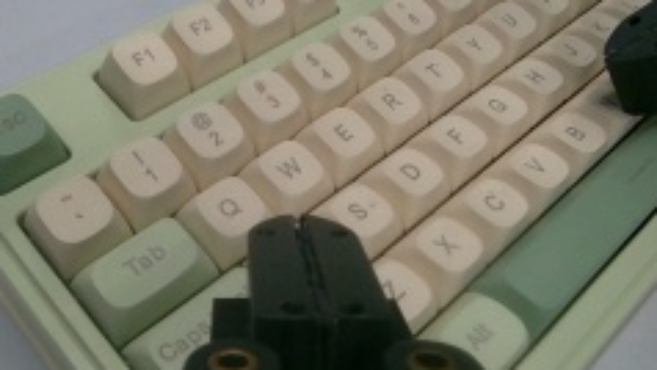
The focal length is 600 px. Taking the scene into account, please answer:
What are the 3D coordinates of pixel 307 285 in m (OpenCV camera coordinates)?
(-0.003, 0.013, 0.079)

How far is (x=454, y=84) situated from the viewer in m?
0.176

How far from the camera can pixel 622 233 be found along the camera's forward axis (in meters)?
0.160

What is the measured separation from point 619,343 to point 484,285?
55mm

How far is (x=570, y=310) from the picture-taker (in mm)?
146

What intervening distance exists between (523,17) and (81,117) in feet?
0.450

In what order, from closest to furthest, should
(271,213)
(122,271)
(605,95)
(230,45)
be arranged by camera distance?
(122,271) → (271,213) → (230,45) → (605,95)

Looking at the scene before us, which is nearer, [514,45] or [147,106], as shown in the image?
[147,106]

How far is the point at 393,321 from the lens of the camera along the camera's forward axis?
7.5 centimetres

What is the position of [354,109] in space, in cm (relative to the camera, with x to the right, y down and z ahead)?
(0.6, -2.0, 16.5)

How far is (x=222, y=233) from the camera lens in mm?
130

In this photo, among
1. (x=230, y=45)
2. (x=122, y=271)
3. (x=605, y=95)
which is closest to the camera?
(x=122, y=271)

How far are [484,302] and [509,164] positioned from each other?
42 mm

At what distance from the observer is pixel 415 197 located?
5.85 inches

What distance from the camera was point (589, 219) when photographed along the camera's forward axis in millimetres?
159

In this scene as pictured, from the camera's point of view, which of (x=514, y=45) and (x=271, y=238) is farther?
(x=514, y=45)

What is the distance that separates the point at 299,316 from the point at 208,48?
10.2cm

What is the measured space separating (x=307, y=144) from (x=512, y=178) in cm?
5.2

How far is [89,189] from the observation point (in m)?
0.125

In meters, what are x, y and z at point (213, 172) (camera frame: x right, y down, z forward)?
(-0.027, -0.003, 0.141)

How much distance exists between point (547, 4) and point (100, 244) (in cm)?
16.1

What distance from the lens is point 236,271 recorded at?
0.425 ft

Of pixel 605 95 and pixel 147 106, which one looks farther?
pixel 605 95
